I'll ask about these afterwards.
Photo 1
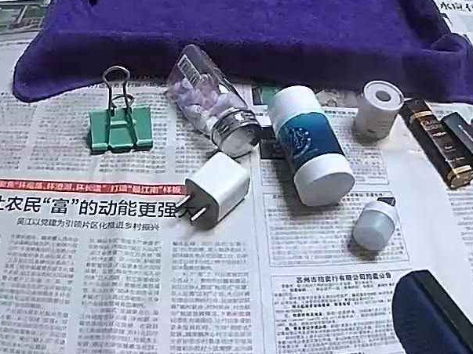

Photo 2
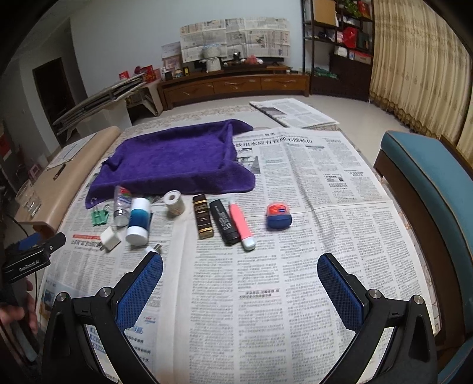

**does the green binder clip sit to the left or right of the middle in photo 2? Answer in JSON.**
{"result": "left"}

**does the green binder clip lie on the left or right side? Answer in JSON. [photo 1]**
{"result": "left"}

